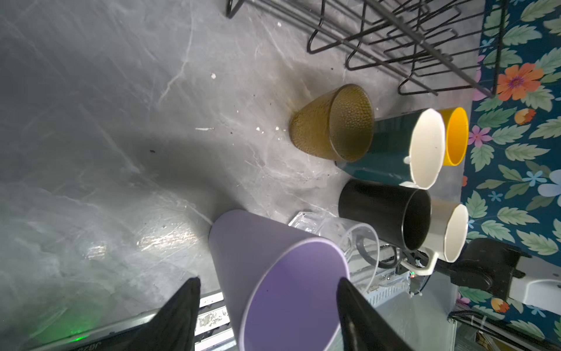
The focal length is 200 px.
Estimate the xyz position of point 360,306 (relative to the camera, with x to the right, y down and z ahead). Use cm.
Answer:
(3.4, 4.4, 7.2)

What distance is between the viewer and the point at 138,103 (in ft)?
0.573

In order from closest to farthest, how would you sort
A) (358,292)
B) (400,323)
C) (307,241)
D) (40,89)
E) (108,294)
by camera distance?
(358,292)
(307,241)
(40,89)
(108,294)
(400,323)

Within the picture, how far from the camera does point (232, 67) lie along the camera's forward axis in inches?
8.35

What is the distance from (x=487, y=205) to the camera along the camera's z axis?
1.938 ft

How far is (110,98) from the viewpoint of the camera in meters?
0.165

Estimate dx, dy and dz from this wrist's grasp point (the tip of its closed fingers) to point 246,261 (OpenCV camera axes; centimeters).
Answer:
(-1.4, -0.1, 3.1)

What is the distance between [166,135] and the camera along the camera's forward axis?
0.617 ft

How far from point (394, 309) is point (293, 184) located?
40.1cm

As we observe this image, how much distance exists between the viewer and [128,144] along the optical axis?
17.4 centimetres

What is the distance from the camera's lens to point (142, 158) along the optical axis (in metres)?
0.181

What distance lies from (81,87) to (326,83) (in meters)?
0.270

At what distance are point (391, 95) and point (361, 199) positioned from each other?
209 millimetres

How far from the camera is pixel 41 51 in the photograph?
143 millimetres

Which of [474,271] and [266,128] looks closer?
[266,128]

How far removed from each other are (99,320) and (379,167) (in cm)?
31.8

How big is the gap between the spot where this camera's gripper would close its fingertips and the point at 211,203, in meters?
0.140

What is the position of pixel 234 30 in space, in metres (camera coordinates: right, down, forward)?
(-0.037, -0.147, 0.209)

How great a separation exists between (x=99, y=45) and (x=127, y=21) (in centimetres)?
3.0

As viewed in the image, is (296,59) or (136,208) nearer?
(136,208)

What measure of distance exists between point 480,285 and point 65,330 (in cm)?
57.7

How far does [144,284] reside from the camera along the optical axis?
191 millimetres

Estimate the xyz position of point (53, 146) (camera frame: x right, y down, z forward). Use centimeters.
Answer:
(-16.7, -2.3, 15.1)

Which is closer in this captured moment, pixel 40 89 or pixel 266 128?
pixel 40 89

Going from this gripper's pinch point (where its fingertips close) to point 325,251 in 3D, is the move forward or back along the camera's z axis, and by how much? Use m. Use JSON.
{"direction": "forward", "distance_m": 0.049}

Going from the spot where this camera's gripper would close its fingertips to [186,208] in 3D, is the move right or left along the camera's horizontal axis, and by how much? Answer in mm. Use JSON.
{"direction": "left", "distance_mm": 85}

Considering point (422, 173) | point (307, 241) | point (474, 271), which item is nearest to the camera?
point (307, 241)
